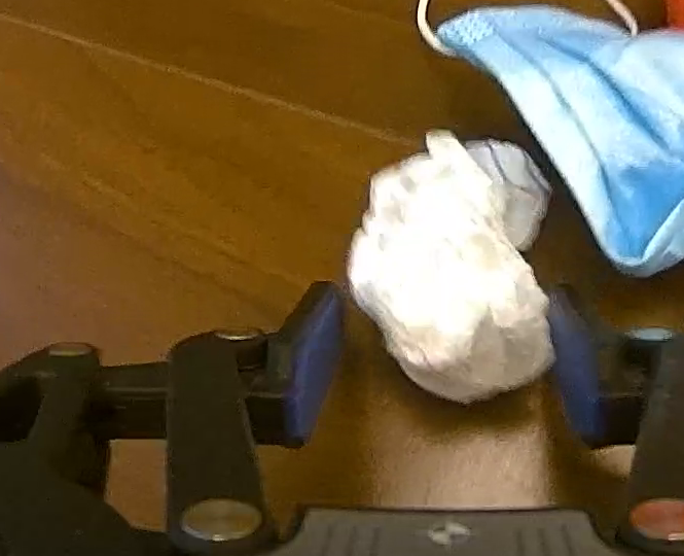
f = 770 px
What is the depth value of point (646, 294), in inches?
Around 6.9 inches.

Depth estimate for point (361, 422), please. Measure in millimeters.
Its depth is about 179 millimeters.

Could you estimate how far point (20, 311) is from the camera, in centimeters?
It's 20.8 centimeters away.

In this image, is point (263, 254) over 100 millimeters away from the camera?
yes

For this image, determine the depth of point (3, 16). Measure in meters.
It's 0.265 meters away.

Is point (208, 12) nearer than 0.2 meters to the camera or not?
no

